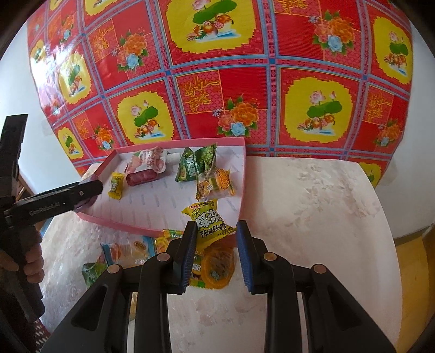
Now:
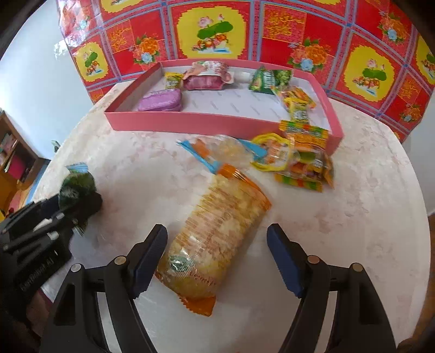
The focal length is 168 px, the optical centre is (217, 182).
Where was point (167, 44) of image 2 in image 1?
[116, 134]
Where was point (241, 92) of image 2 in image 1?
[170, 181]
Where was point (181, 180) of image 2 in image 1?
hidden
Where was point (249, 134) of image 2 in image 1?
[153, 236]
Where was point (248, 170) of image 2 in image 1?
hidden
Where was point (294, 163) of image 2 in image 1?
hidden
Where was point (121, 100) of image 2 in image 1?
hidden
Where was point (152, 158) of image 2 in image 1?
[98, 249]
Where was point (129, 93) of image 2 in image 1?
hidden
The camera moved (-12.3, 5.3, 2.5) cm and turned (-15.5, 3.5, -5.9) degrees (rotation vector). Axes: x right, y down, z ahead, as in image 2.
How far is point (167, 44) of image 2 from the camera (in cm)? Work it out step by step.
Same point in image 1: (116, 134)
Lens distortion: too large to triangulate
Depth by eye ≈ 21.7 cm
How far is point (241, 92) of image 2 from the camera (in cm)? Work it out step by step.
Same point in image 1: (170, 181)
Lens distortion: too large to triangulate
Depth by eye ≈ 21.8 cm
